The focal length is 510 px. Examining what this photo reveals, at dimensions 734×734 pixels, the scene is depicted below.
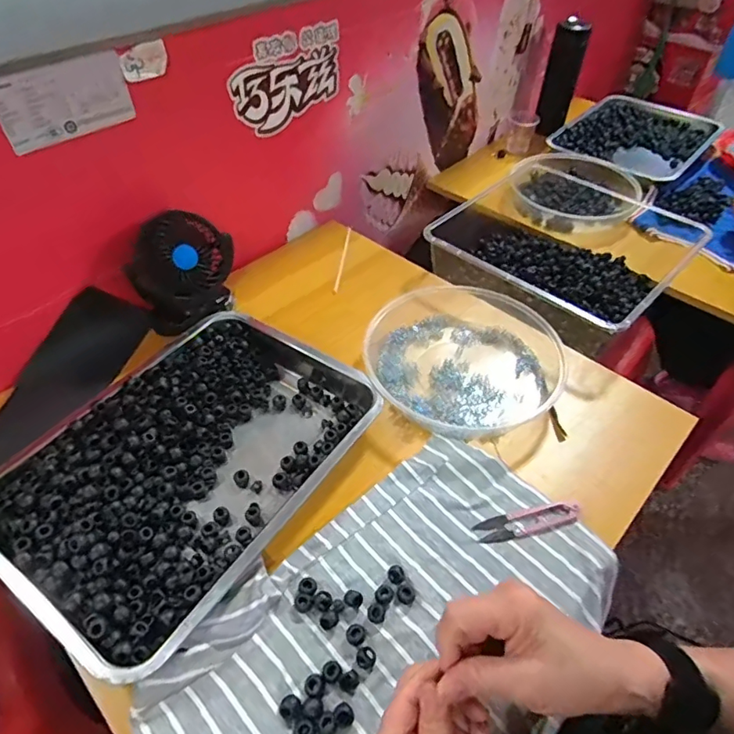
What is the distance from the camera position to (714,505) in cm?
109.9

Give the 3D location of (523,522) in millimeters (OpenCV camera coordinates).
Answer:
(148, 147, 485)

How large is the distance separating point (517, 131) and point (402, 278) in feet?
1.94

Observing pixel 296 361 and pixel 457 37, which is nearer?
pixel 296 361

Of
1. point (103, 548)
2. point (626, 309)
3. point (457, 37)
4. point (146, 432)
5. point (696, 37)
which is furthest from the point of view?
point (696, 37)

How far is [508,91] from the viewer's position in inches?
41.10

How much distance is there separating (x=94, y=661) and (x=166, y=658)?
0.166ft

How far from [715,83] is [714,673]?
180.3 cm

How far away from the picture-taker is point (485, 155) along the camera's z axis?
1.09 metres

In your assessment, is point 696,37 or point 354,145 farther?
point 696,37

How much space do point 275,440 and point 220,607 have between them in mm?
177

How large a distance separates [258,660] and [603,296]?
0.64 meters

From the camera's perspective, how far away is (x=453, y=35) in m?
0.85

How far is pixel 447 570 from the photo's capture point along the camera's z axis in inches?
17.93

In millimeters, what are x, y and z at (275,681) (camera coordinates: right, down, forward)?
(-70, 242, 394)

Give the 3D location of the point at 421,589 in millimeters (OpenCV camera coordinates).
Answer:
(47, 192, 443)

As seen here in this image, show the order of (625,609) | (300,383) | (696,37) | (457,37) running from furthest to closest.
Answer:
(696,37) → (625,609) → (457,37) → (300,383)

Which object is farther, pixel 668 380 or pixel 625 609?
pixel 668 380

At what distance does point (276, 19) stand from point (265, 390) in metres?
0.50

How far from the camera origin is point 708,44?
4.610 ft

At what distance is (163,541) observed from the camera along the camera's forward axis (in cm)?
45.8

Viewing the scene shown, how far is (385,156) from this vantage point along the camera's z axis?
88.3 cm

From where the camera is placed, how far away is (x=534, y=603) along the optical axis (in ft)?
1.07
